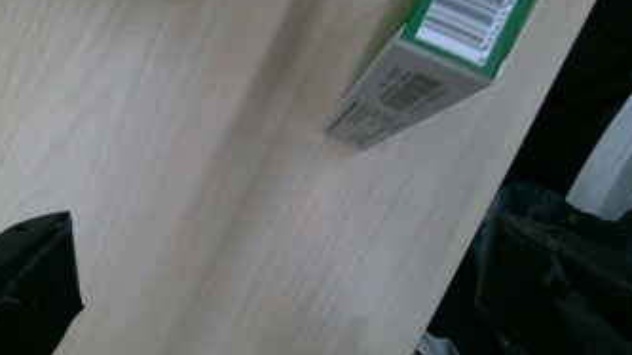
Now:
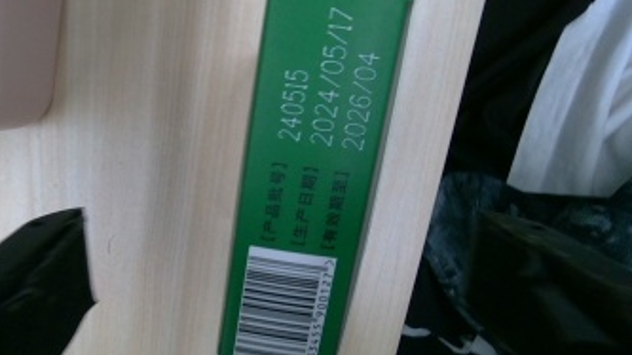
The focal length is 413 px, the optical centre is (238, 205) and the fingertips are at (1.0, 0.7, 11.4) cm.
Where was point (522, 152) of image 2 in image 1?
[583, 180]
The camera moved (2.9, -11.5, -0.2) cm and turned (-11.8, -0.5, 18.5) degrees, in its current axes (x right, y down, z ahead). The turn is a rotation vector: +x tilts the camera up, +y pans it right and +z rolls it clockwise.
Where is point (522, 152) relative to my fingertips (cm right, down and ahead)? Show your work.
Same point in image 1: (583, 180)
Lens distortion: small
Without the rotation = (583, 180) rotated by (11.8, 0.5, -18.5) degrees = (570, -26)
Parallax in y = -26 − 152 = -178 px
Pixels from centre = -26 − 205 = -231 px
Depth = (focal length × move down − pixels from centre × move ahead) / parallax = (413 × (-11.5) − (-231) × (-0.2)) / (-178) = (-4749.5 − 46.2) / (-178) = -4795.7 / (-178) = 26.9 cm
Right of the camera ≈ 18.7 cm
Down from the camera ≈ -3.5 cm
From the fingertips = (right, down, depth) − fingertips = (18.7, -3.5, 26.9) − (1.0, 0.7, 11.4) = (17.7, -4.2, 15.5) cm
Is that point where the fingertips would close? no
